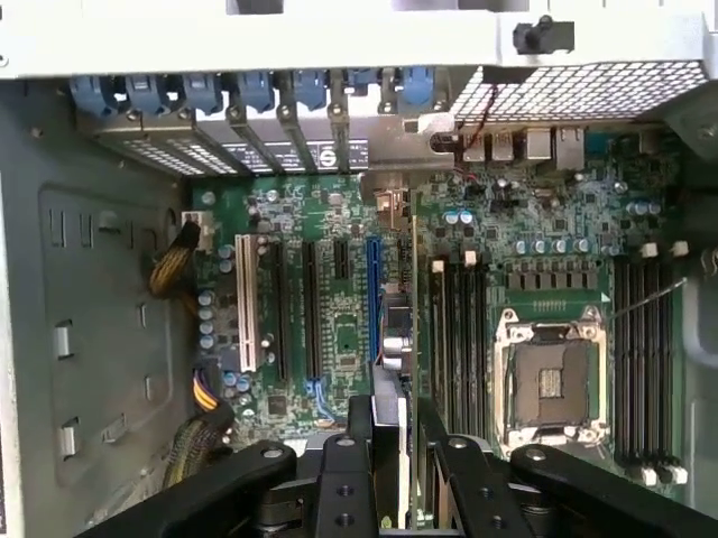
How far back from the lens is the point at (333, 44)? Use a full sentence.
From where the picture was taken, the point at (333, 44) is about 134 mm away.
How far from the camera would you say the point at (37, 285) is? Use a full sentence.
Relative to the camera, the point at (37, 285) sits at a depth of 155 mm.
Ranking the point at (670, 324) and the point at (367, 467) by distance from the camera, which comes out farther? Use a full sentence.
For the point at (670, 324) versus the point at (367, 467), the deeper object is the point at (670, 324).
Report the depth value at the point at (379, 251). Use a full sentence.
The point at (379, 251) appears at a camera distance of 285 mm.
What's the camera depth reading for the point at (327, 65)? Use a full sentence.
The point at (327, 65) is at a depth of 135 mm.
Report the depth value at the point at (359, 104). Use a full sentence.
The point at (359, 104) is at a depth of 177 mm.
